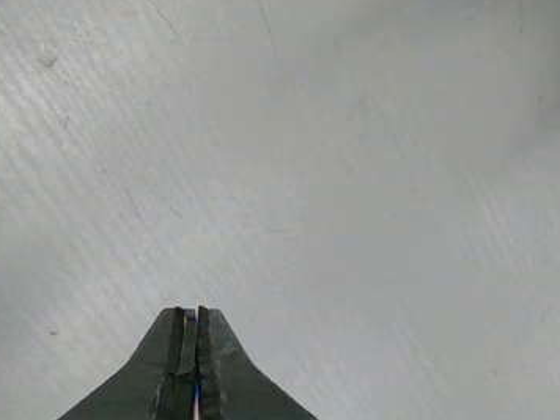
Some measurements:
Input: the depth at the spot at pixel 107,184 in inches? No need to be exact.
Output: 8 in.
Input: depth from camera for the spot at pixel 222,107
Use inches. No need to be exact.
Output: 9 in.
Input: How far is the spot at pixel 309,335 from the spot at pixel 222,107 in inches? No need to be exact.
Output: 4 in.
Input: distance from the spot at pixel 71,10 to the spot at pixel 345,197 in inches? No need to be exact.
Output: 5 in.
